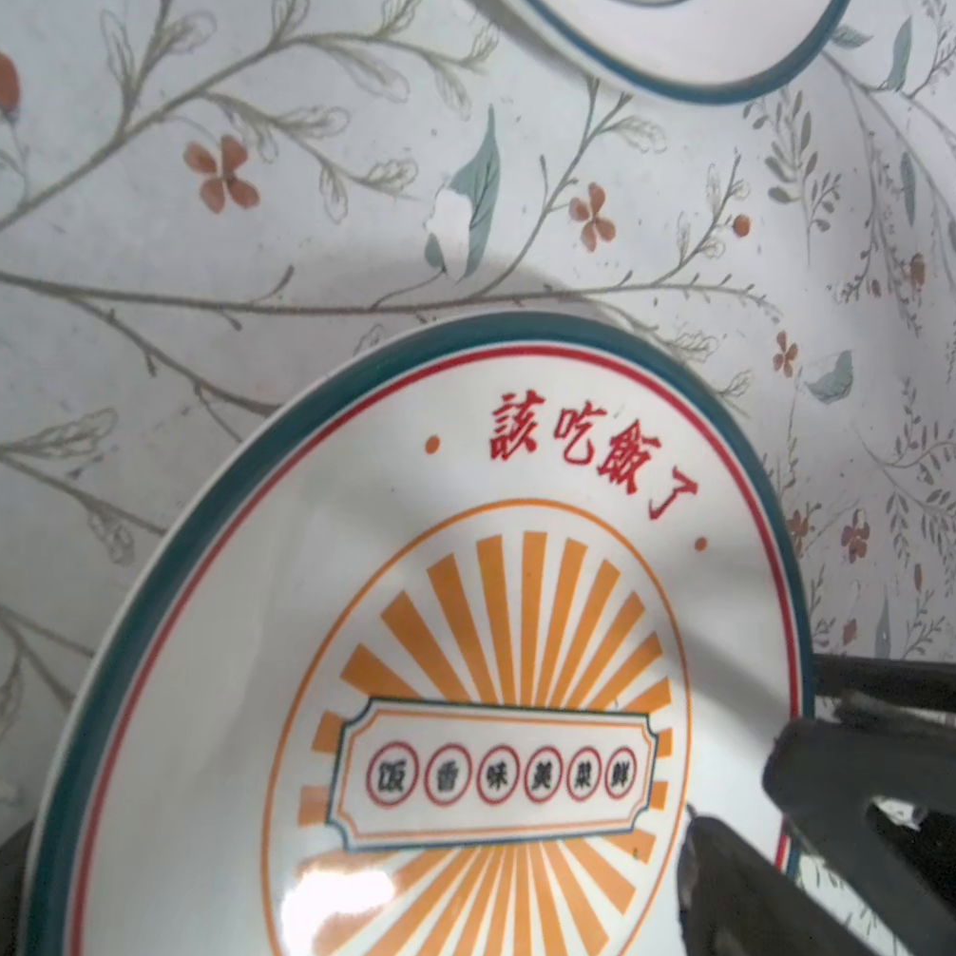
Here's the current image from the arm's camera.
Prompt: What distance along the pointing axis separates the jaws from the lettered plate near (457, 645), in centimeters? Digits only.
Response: 3.5

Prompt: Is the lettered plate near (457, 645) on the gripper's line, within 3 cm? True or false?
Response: True

